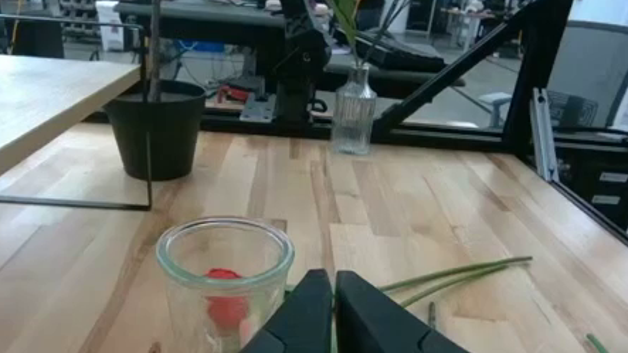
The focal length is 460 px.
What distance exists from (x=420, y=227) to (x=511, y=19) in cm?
40.9

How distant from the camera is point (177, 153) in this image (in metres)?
0.53

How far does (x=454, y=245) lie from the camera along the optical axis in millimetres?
454

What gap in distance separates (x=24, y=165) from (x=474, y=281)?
1.666 feet

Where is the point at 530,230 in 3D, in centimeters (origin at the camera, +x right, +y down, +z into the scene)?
(23.5, 5.9, 50.6)

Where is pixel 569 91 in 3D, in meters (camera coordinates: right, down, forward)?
(1.169, -0.388, 2.189)

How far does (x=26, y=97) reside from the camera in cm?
28.1

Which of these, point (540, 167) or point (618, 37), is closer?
point (540, 167)

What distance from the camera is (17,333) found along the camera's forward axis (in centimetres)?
28.7

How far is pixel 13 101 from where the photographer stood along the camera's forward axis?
27.2 cm

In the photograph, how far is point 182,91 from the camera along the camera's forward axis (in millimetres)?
562

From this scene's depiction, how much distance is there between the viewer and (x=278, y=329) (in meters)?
0.07

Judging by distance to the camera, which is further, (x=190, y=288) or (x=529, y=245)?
(x=529, y=245)

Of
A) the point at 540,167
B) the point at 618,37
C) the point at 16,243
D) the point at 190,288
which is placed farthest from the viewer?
the point at 618,37

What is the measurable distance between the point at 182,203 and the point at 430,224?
26.3 centimetres

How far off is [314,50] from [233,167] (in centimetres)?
22.4

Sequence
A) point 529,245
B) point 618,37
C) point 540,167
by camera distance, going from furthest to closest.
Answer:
point 618,37 > point 540,167 > point 529,245

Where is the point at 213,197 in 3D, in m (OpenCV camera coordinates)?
(-0.111, 0.023, 0.498)

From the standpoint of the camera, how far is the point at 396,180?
0.59 m

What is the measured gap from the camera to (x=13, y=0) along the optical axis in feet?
10.51

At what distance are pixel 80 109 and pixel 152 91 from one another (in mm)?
235

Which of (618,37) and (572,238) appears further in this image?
(618,37)

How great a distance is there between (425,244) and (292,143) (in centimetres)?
29.3
